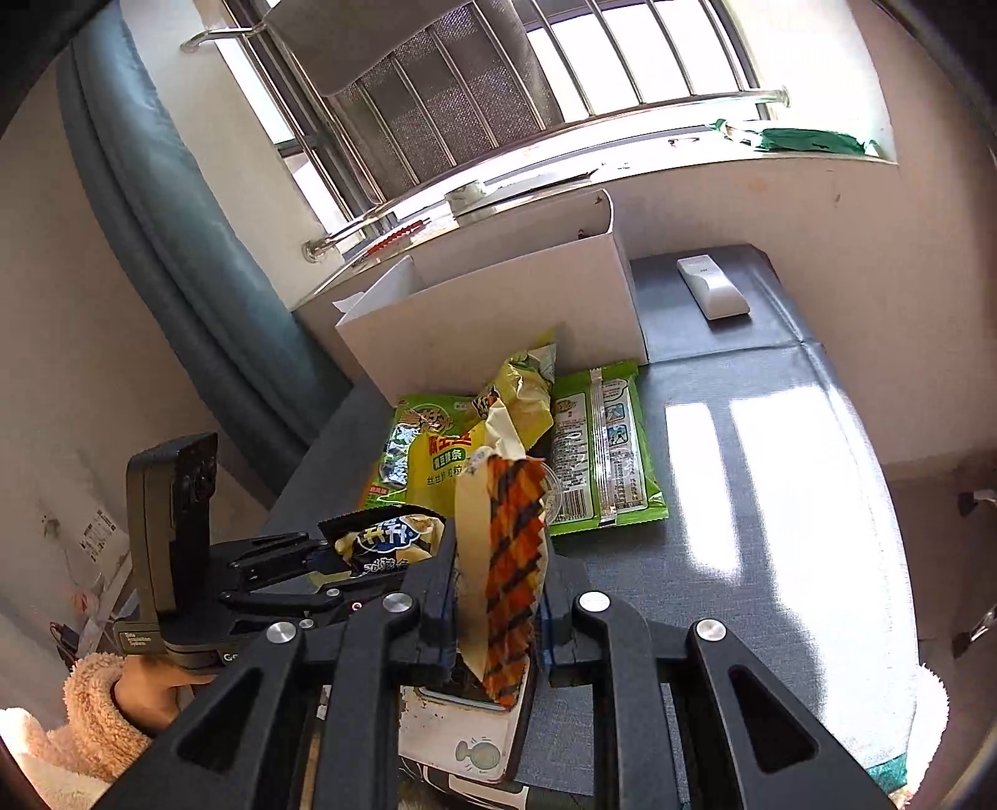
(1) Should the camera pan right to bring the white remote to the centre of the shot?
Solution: yes
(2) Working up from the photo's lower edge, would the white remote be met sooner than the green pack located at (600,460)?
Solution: no
